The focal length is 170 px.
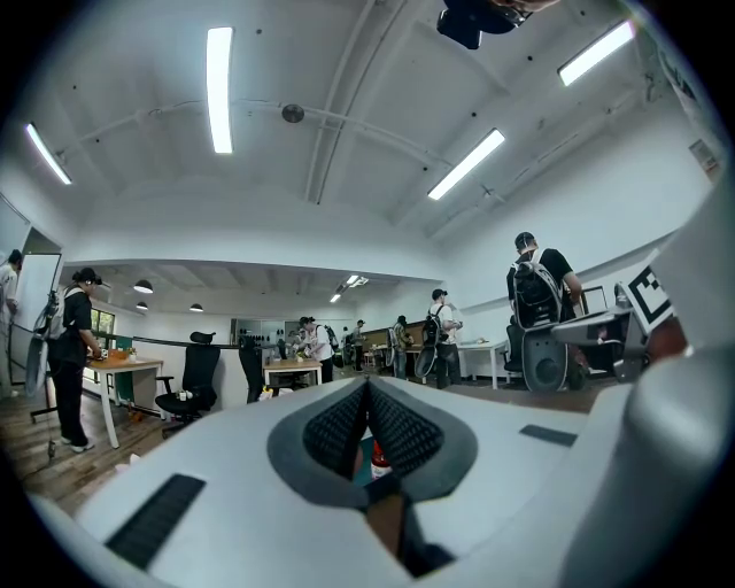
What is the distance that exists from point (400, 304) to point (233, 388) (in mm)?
4636

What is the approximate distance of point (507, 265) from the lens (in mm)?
2431

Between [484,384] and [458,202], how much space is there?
3.380 metres

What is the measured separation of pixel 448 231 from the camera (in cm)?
339.4

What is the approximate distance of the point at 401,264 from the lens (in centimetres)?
314.3

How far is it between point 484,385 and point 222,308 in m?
6.806

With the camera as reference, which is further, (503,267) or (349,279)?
(349,279)

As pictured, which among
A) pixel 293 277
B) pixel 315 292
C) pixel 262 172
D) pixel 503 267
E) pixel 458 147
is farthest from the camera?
pixel 315 292

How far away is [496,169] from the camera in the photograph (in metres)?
1.959

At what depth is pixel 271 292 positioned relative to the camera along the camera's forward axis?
5057mm

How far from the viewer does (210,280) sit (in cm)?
430.4

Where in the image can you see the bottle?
(378, 457)

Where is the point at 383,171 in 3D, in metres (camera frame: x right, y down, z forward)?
(0.264, -1.882, 2.363)

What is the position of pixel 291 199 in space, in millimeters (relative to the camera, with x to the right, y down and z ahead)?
(-1254, -1572, 2571)

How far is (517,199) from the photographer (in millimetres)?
2146

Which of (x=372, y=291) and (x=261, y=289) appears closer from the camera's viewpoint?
(x=261, y=289)

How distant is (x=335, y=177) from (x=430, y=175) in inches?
58.00

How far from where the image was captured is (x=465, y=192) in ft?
8.338
